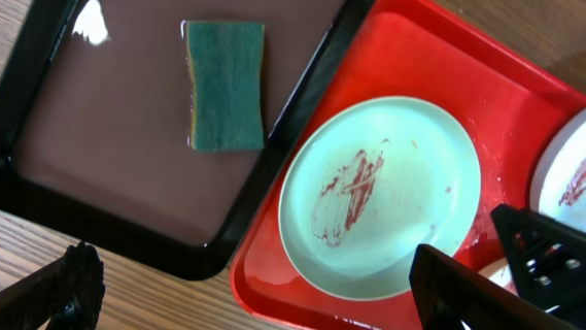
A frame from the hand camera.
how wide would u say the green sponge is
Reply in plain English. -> About 46 mm.
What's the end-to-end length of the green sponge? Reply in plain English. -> It comes to about 88 mm.
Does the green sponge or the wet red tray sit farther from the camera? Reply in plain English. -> Farther: the wet red tray
